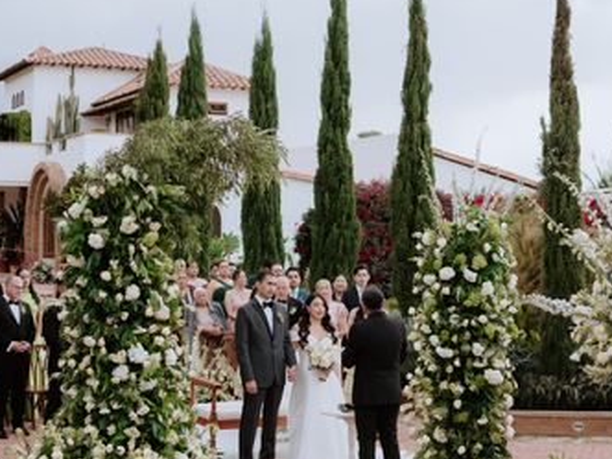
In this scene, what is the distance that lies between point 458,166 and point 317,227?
33.9 feet

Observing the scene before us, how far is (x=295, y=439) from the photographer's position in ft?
38.9

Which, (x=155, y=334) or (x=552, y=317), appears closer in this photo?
(x=155, y=334)

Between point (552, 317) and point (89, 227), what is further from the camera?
point (552, 317)

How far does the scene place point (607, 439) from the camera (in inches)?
580

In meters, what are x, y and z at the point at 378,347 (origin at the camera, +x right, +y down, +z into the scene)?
(0.63, 1.01, 10.20)

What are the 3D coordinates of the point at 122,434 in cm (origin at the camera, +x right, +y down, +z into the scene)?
(-156, 174, 1013)

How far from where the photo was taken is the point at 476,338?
1213 centimetres

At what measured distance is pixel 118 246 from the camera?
10.2 metres

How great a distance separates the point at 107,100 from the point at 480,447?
32691 millimetres

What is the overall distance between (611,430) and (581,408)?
567 mm

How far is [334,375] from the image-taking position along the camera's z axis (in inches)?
478

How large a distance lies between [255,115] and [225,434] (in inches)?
732

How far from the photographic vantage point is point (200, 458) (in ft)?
34.2

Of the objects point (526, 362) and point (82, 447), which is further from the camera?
point (526, 362)

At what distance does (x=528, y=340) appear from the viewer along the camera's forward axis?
647 inches

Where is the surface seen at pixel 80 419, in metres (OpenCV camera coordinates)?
(-1.97, 1.65, 10.38)

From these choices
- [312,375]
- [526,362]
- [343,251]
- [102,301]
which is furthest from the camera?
[343,251]

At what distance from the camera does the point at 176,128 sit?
90.7ft

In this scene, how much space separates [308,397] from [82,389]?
2.56 m

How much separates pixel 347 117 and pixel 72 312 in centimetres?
1824

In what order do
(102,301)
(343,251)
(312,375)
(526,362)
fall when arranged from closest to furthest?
1. (102,301)
2. (312,375)
3. (526,362)
4. (343,251)

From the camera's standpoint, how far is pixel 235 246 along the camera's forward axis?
105 ft
